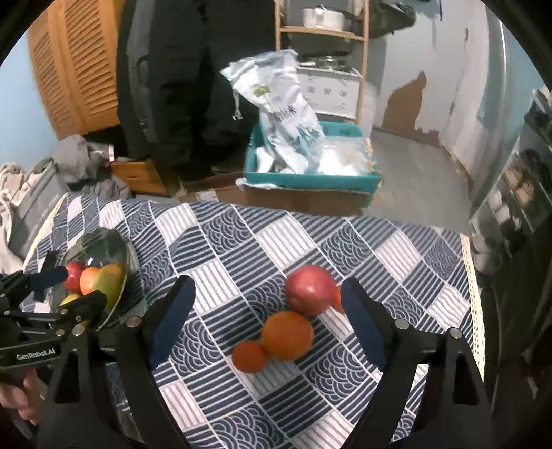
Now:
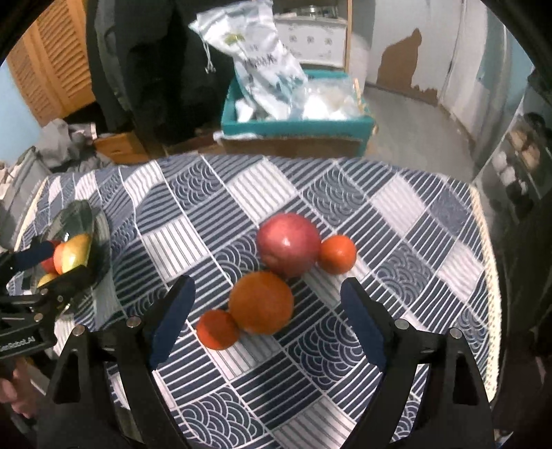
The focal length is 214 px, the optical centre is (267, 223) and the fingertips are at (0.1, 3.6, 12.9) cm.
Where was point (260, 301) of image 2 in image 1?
[288, 334]
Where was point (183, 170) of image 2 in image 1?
[214, 216]
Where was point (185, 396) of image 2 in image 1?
[215, 412]
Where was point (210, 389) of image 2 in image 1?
[239, 406]
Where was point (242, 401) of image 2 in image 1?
[267, 415]
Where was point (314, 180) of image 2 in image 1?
[330, 235]
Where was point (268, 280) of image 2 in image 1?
[294, 318]
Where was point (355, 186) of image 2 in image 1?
[363, 241]
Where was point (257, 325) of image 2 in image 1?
[282, 353]
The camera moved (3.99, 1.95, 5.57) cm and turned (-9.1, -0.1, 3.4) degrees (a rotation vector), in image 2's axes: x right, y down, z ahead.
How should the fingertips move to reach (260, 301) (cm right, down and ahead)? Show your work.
In image 1: (288, 334)
Lens distortion: too large to triangulate
Depth by eye: about 19.2 cm
Right of the camera: about -0.6 cm
Down from the camera: about 7.3 cm
Offset = (right, down, depth) - fingertips = (-0.6, 7.3, 19.2) - (0.1, 3.6, 12.9) = (-0.7, 3.7, 6.3) cm
If I closed now, would that point be between the fingertips? no
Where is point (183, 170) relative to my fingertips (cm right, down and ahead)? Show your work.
In image 1: (214, 216)
Lens distortion: too large to triangulate
Depth by eye: about 32.2 cm
Right of the camera: about -13.7 cm
Down from the camera: about -8.7 cm
Offset = (right, down, depth) - fingertips = (-13.7, -8.7, 32.2) - (0.1, 3.6, 12.9) = (-13.8, -12.3, 19.3) cm
If I closed now, would that point be between the fingertips? no
